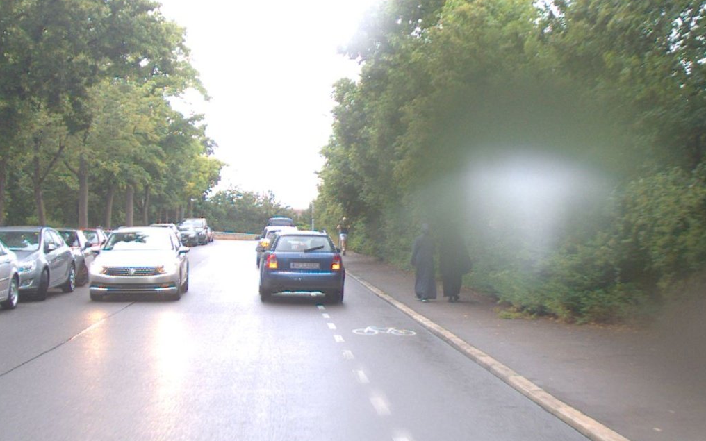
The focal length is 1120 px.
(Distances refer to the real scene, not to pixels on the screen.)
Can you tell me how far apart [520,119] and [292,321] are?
238 inches

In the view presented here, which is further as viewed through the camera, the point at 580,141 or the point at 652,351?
the point at 580,141

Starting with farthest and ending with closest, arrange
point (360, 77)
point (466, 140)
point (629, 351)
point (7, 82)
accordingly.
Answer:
point (360, 77) > point (7, 82) > point (466, 140) > point (629, 351)

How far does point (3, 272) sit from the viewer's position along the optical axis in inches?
791

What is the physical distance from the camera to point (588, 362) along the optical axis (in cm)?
1264

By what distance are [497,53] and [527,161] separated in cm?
431

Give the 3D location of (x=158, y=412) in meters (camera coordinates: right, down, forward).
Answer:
(-1.62, 1.52, 9.43)

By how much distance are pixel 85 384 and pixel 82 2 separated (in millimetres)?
19077

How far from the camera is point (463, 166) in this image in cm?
2117

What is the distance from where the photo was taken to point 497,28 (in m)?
26.0

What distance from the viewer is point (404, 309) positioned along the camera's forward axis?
2134cm

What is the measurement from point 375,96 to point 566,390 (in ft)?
77.8

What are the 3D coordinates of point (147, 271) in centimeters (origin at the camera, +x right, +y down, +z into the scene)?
(-422, 101, 2330)

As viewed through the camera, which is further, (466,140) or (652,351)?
(466,140)

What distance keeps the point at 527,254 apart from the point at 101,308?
7.74 m

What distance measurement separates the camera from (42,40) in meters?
29.9

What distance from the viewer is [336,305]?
868 inches

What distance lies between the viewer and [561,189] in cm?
2102

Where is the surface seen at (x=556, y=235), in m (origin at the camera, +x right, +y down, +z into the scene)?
(3.56, 0.24, 19.53)

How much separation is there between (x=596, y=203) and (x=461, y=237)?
16.3ft

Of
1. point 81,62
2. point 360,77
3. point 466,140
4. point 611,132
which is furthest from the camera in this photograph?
point 360,77

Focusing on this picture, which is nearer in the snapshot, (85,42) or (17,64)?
(85,42)

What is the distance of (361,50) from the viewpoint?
3167cm
